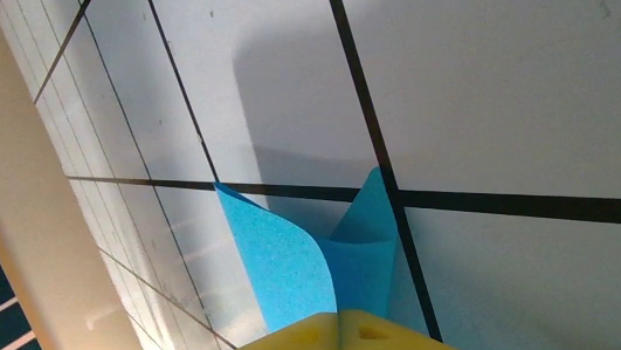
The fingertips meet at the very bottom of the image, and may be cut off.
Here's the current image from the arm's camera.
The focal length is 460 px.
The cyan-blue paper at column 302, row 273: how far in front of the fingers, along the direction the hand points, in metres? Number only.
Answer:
0.028
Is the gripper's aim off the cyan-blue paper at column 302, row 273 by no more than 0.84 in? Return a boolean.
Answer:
true
